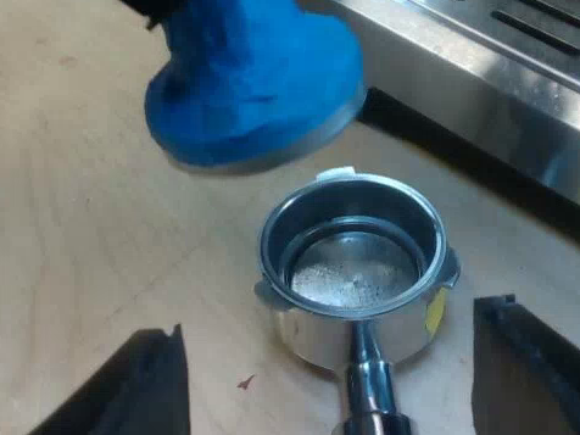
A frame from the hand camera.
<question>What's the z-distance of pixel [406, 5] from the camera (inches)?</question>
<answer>Pixel [406, 5] has a depth from the camera of 11.0 inches.</answer>
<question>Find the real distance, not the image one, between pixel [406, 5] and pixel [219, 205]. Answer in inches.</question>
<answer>The straight-line distance between pixel [406, 5] and pixel [219, 205] is 4.1 inches.</answer>
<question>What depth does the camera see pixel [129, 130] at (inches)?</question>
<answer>In this image, the depth of pixel [129, 130] is roughly 12.7 inches.</answer>
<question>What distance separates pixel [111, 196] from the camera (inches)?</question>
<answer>Along the camera's viewing axis, pixel [111, 196] is 11.7 inches out.</answer>
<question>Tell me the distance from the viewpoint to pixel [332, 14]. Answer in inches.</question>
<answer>Judging by eye, pixel [332, 14] is 11.6 inches from the camera.</answer>
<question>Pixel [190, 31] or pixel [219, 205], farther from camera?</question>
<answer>Of pixel [190, 31] and pixel [219, 205], the one sitting further away is pixel [219, 205].</answer>
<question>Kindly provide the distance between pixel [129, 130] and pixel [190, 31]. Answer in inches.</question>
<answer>The direct distance between pixel [129, 130] and pixel [190, 31] works out to 7.2 inches.</answer>
